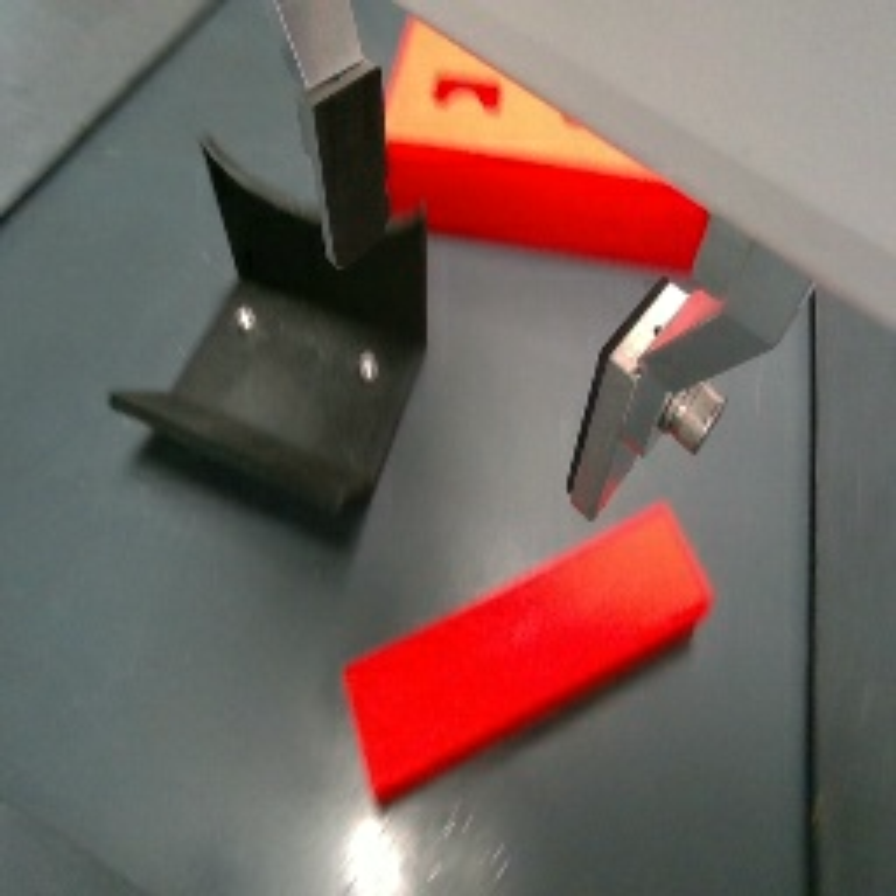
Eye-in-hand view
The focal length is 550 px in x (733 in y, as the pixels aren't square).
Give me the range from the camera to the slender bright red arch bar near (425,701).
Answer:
I'd say 20.8 cm.
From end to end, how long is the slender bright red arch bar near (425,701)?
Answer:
I'd put the slender bright red arch bar near (425,701) at 15.1 cm.
